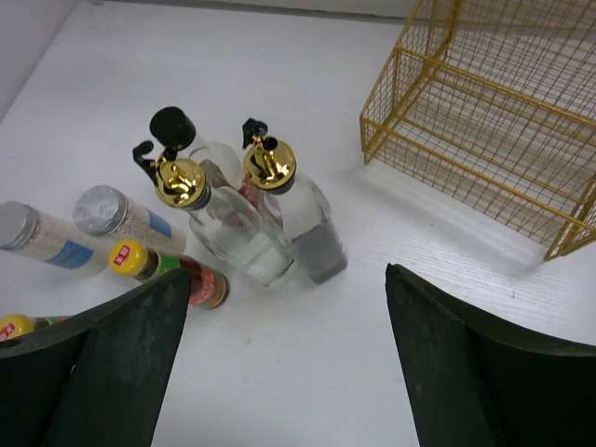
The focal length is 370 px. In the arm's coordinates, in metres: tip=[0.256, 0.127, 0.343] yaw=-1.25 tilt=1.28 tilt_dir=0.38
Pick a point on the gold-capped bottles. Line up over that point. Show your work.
Gold-capped bottles: at (233, 223)
Spot straight below the gripper: (350, 343)
Gap right in the picture ≈ -0.080 m
Gap up in the picture ≈ 0.085 m
Picture right, in the arm's axes = (cos(yaw), sin(yaw)) = (cos(-1.25), sin(-1.25)) = (0.315, -0.949)
Picture up, in the arm's axes = (-sin(yaw), cos(yaw)) = (0.949, 0.315)
Move = gap right × picture right + gap up × picture up = -0.080 × (0.315, -0.949) + 0.085 × (0.949, 0.315) = (0.055, 0.103) m
New position = tip + move = (0.256, 0.127) + (0.055, 0.103) = (0.311, 0.230) m
Length of the move = √(0.055² + 0.103²) = 0.117 m
Already lined up (within 0.02 m)? 0.117 ≥ 0.02, so no
